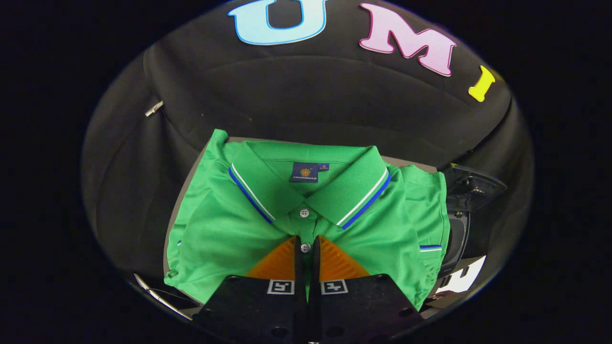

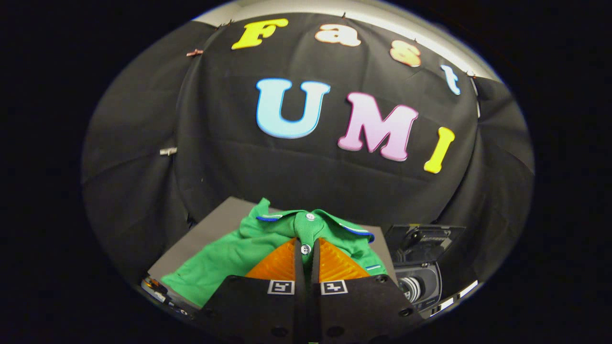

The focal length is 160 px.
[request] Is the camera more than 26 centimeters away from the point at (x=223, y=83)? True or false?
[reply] true
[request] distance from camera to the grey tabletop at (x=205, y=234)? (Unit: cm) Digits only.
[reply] 21.8
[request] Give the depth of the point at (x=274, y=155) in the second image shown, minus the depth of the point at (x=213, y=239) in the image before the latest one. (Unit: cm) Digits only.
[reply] 58.3
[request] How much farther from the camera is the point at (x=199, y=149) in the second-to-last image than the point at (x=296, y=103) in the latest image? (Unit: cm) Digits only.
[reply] 27.2
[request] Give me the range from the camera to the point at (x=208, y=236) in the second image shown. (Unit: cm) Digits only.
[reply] 21.6
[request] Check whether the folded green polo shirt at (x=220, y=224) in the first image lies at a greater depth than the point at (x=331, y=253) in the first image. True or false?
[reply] true
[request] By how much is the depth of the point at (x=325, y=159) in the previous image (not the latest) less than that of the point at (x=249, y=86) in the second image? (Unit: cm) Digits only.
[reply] 39.5
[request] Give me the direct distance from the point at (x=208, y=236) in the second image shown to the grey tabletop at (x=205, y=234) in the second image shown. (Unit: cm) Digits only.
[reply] 0.9
